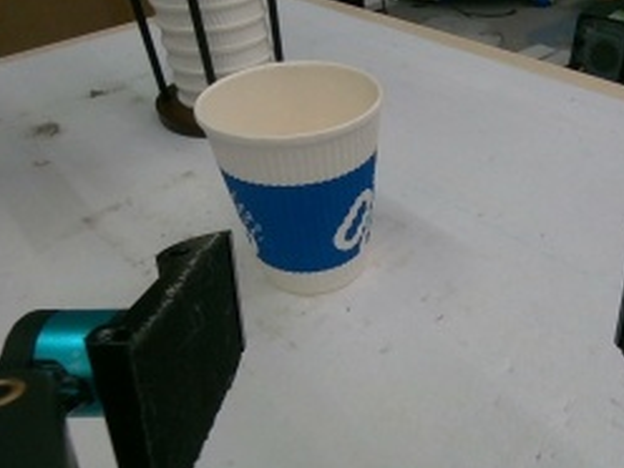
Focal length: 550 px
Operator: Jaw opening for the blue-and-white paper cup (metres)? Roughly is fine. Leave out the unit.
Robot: 0.07
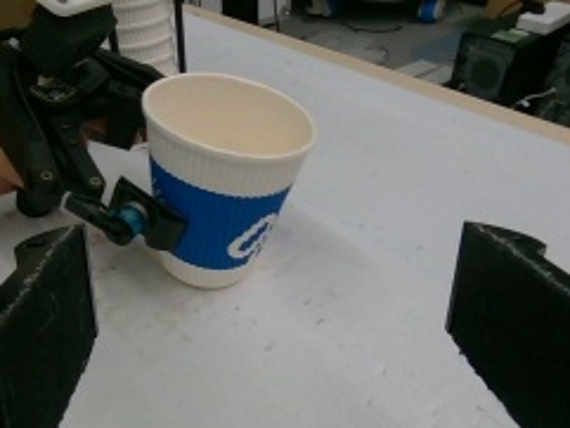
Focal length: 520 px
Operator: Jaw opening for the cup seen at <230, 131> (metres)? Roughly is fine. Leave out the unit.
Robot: 0.07
